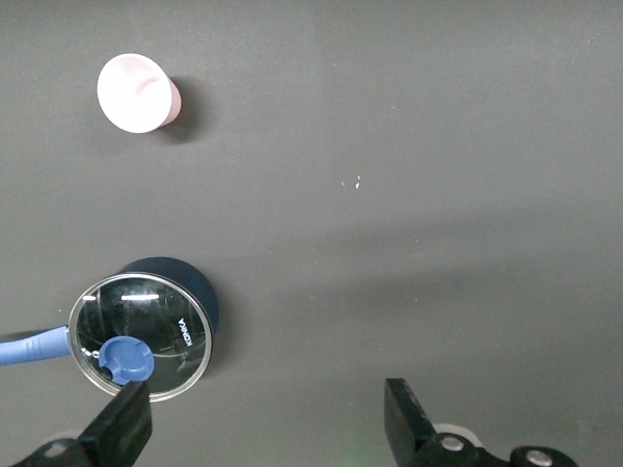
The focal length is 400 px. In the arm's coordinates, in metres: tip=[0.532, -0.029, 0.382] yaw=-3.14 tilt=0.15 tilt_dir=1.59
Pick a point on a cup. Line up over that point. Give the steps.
Cup: pixel (139, 99)
Spot straight below the gripper: (285, 232)
Gap right in the image ~ -0.162 m
Gap up in the image ~ 0.166 m
Image right, in the arm's axes = (cos(yaw), sin(yaw)) = (cos(-3.14), sin(-3.14)) = (-1.000, -0.002)
Image up, in the arm's axes = (-sin(yaw), cos(yaw)) = (0.002, -1.000)
Move = gap right * image right + gap up * image up = -0.162 * (-1.000, -0.002) + 0.166 * (0.002, -1.000) = (0.162, -0.166) m
Target = tip + move = (0.532, -0.029) + (0.162, -0.166) = (0.694, -0.195) m
Length of the move = sqrt(0.162**2 + (-0.166)**2) = 0.232 m
Lined up already (within 0.02 m)? 0.232 >= 0.02, so no
